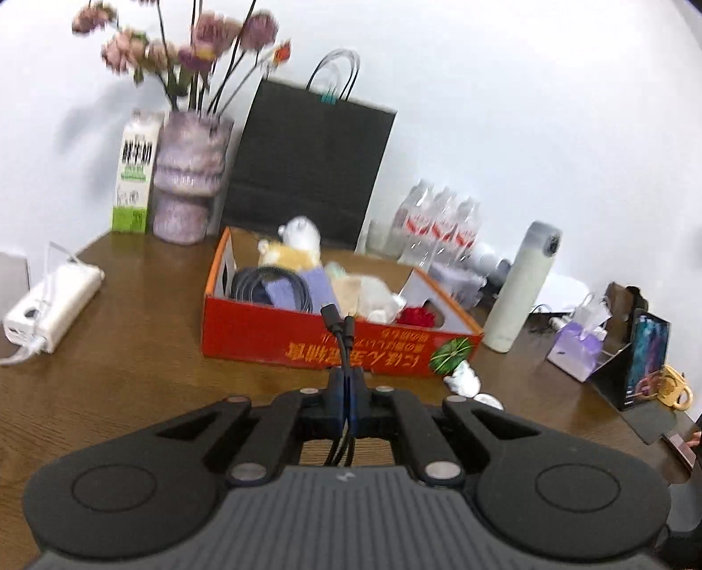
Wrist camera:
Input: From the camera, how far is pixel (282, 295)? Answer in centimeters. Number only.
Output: 38.9
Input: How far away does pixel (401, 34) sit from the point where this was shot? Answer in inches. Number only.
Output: 21.8
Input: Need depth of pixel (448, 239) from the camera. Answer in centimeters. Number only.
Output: 73.1
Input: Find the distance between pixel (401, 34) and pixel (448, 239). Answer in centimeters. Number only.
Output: 47.9
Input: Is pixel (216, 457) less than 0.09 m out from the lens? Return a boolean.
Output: True
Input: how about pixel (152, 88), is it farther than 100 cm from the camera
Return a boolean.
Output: False
